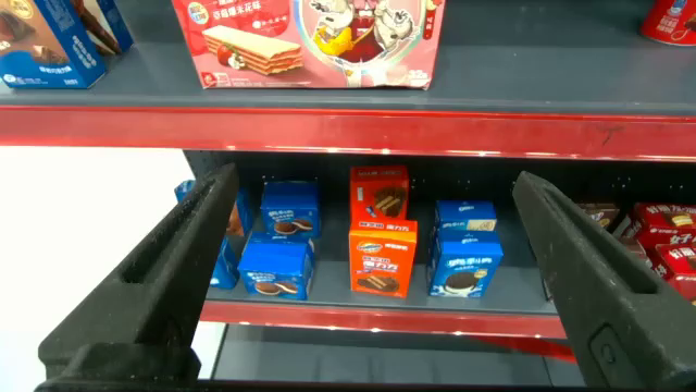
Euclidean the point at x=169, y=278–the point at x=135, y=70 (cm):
38.6
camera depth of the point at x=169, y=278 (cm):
8.2
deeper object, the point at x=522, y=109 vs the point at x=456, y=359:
point at x=456, y=359
